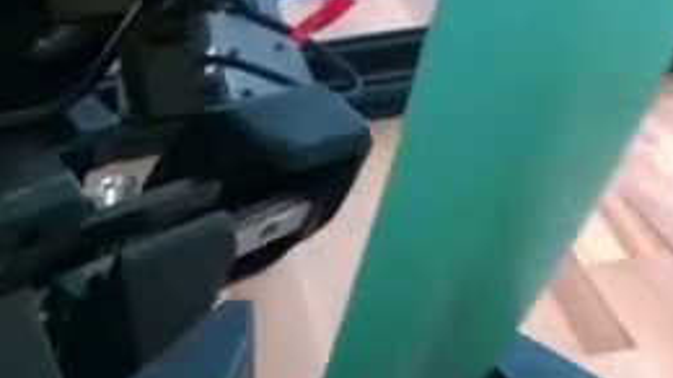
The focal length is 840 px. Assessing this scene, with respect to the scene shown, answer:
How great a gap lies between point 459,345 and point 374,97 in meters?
0.446

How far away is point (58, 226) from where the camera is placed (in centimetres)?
14.0

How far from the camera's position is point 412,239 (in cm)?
7.0

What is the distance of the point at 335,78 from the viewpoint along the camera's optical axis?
1.714 feet

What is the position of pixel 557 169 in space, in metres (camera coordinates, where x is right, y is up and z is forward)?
(0.017, 0.001, 0.066)

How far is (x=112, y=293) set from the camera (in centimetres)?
14.6

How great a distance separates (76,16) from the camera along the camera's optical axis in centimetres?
12.6

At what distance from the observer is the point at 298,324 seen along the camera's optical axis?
0.385 metres

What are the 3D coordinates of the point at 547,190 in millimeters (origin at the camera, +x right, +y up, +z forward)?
(16, 0, 67)

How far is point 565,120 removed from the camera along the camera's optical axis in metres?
0.063

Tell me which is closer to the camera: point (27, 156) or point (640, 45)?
point (640, 45)

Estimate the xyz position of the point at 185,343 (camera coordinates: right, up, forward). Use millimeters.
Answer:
(-16, -16, 88)

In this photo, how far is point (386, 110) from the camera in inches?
20.53

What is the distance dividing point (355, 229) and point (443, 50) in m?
0.379

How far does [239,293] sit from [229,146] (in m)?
0.229

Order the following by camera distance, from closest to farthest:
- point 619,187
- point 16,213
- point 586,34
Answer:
point 586,34
point 16,213
point 619,187

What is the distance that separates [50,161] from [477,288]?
9.2 cm

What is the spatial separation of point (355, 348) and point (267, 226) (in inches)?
4.98

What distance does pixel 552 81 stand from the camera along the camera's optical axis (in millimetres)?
61

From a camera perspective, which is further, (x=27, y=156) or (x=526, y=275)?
(x=27, y=156)

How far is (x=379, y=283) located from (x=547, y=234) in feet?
0.048

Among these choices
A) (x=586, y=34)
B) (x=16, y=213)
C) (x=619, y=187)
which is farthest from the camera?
(x=619, y=187)

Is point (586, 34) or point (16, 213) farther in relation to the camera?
point (16, 213)
